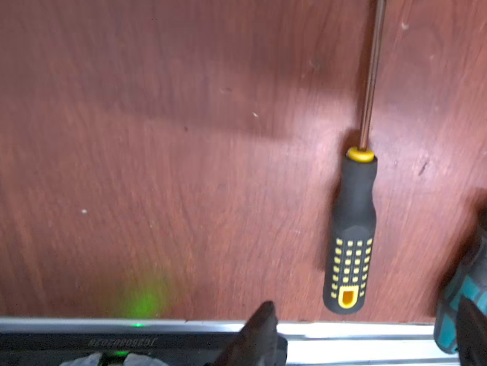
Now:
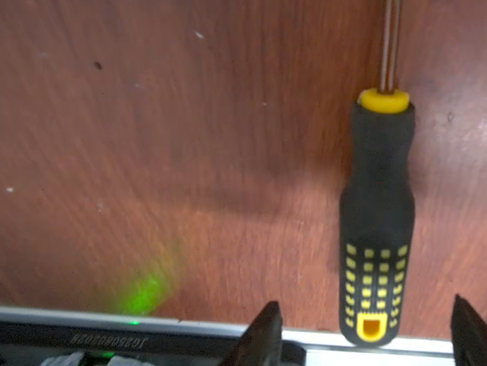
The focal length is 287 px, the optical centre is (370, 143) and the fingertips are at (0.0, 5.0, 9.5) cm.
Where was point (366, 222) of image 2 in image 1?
[349, 224]
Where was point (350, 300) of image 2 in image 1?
[335, 277]
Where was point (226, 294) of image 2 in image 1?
[231, 293]
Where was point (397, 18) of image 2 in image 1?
[369, 110]
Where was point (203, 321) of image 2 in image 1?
[207, 320]
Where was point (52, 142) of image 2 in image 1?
[134, 176]
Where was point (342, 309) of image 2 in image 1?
[329, 286]
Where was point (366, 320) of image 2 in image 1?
[345, 291]
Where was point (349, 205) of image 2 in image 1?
[338, 215]
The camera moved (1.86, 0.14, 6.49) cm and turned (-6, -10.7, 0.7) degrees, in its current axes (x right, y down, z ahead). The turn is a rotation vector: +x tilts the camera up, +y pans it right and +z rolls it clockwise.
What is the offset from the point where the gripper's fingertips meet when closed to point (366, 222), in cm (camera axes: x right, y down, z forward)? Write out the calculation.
Match in image 1: (349, 224)
Lens distortion: small
With the camera's turn undone = (349, 224) rotated by (6, 10.7, -0.7) degrees = (403, 192)
Shift in x = 403 - 366 = 37 px
Pixels from centre = 403 - 370 = 33 px
Depth = (focal length × move right - pixels from centre × move ahead) / shift = (287 × 1.86 - 33 × 6.49) / 37 = (533.82 - 214.17) / 37 = 319.65 / 37 = 8.6 cm
Right of the camera ≈ -0.1 cm
Down from the camera ≈ 2.2 cm
From the fingertips = (right, down, depth) - fingertips = (-0.1, 2.2, 8.6) - (0.0, 5.0, 9.5) = (-0.1, -2.8, -0.9) cm
Between the fingers? no
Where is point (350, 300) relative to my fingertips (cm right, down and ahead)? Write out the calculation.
Match in image 1: (335, 277)
Lens distortion: small
With the camera's turn undone = (335, 277) rotated by (6, 10.7, -0.7) degrees = (391, 241)
Shift in y = 241 - 300 = -59 px
Pixels from centre = 241 - 143 = 98 px
Depth = (focal length × move down - pixels from centre × move ahead) / shift = (287 × 0.14 - 98 × 6.49) / (-59) = (40.18 - 636.02) / (-59) = -595.84 / (-59) = 10.1 cm
Right of the camera ≈ -0.7 cm
Down from the camera ≈ 5.2 cm
From the fingertips = (right, down, depth) - fingertips = (-0.7, 5.2, 10.1) - (0.0, 5.0, 9.5) = (-0.7, 0.2, 0.6) cm
Between the fingers? yes
